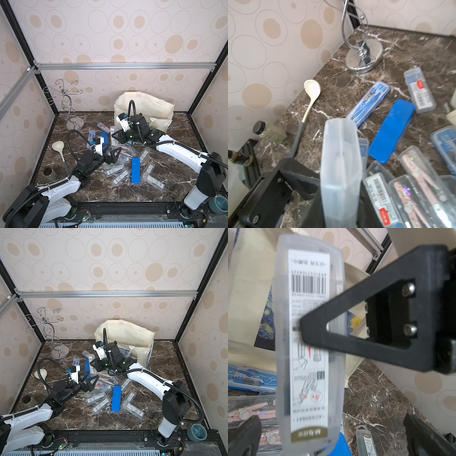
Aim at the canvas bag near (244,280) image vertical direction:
up
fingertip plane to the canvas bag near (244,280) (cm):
18.2
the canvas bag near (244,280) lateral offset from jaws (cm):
13.9 to the left
